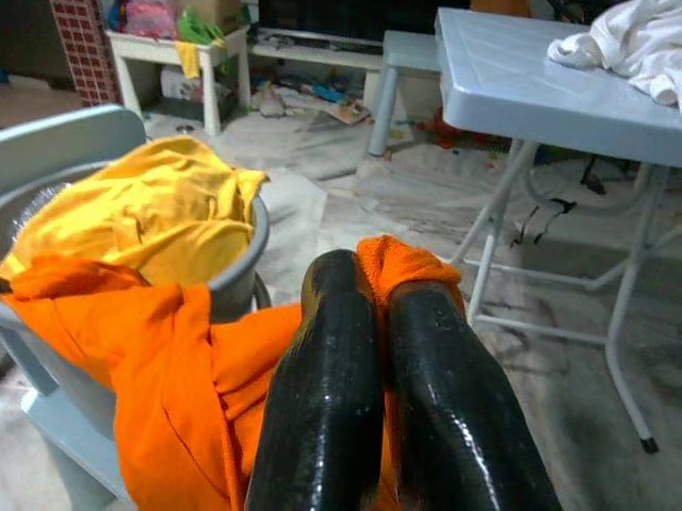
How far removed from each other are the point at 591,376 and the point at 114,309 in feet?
3.693

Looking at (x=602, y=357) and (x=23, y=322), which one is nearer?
(x=23, y=322)

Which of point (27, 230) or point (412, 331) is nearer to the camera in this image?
point (412, 331)

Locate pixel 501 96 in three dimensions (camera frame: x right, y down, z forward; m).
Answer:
(0.177, -0.178, 0.478)

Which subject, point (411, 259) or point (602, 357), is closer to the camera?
point (411, 259)

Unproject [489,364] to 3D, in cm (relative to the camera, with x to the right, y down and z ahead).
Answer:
(2.1, 1.6, 6.2)

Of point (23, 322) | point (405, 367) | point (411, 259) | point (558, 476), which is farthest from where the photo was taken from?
point (558, 476)

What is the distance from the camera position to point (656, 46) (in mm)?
575

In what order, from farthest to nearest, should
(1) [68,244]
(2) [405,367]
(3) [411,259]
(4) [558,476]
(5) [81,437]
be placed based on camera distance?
(4) [558,476], (5) [81,437], (1) [68,244], (3) [411,259], (2) [405,367]

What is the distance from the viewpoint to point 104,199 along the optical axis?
1.554 ft

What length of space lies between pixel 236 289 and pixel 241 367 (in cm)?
20.1

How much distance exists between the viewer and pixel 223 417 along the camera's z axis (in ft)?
0.796

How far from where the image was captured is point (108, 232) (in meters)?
0.461

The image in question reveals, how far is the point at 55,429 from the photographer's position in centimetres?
59.5

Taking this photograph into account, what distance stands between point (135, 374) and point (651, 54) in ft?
2.368

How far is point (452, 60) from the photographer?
0.582 m

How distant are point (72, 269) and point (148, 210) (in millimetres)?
103

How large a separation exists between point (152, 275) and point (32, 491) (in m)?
0.608

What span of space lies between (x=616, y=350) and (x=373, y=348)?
1.138m

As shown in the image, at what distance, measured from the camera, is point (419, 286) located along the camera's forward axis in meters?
0.076

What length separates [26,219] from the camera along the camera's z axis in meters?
0.502

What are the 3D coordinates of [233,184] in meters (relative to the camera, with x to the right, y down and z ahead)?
(-0.138, -0.090, 0.548)

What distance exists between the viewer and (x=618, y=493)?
2.805ft
